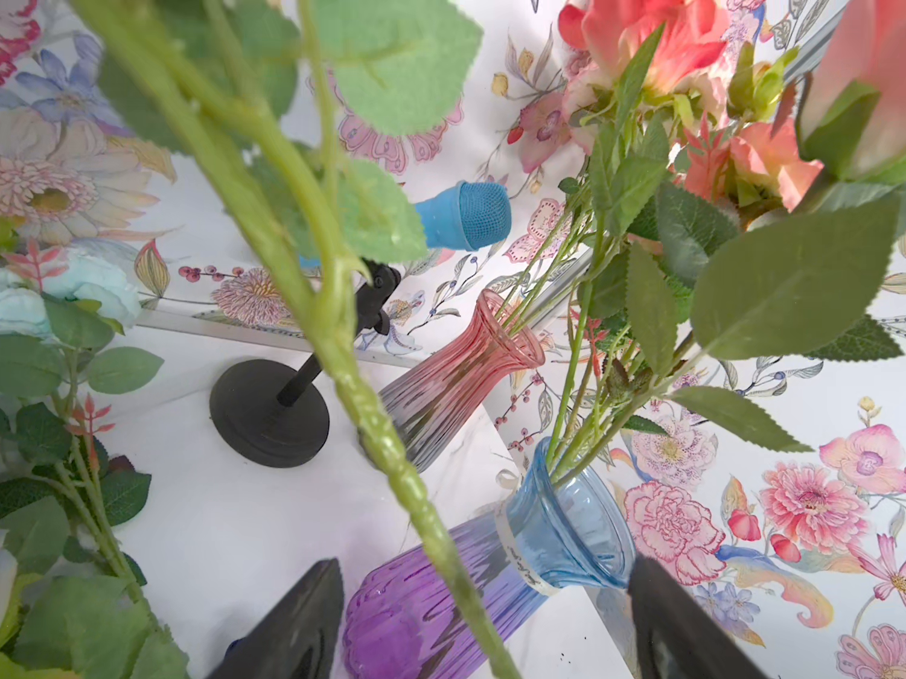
### With y pointing up, when moving the mouse from the blue microphone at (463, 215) to the pink vase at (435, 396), is the vertical offset negative or positive?
Negative.

### With fake shallow focus locked on the nearest part of the scene, which of the blue microphone or the pink vase would look softer?
The pink vase.

### First claim: the pink vase is not nearer the camera than the blue microphone. Second claim: the blue microphone is not nearer the camera than the pink vase. Which is accurate, the second claim or the first claim?
The first claim.

### For 'the gripper does not have the pink vase on its ___ side' to be inaccurate in the camera view, which word goes in the blank, left or right?
Left.

